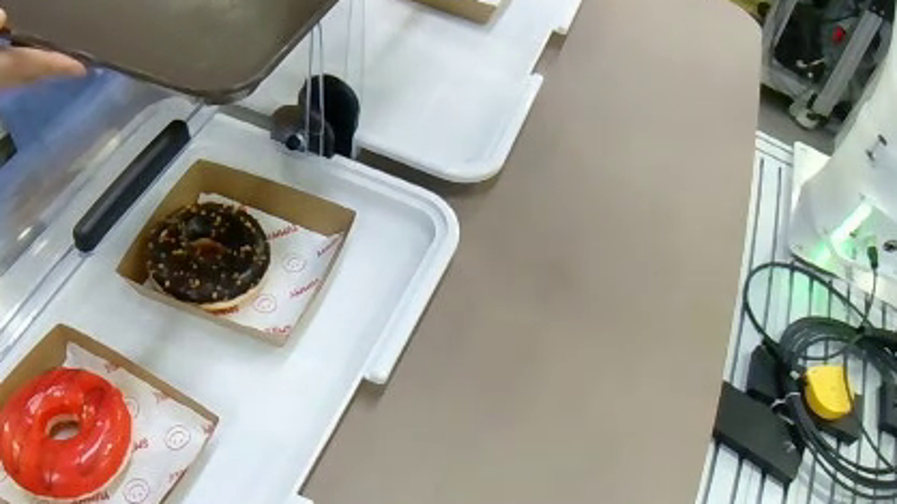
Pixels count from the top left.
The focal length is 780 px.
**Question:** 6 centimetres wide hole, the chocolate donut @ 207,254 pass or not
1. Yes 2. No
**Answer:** 2. No

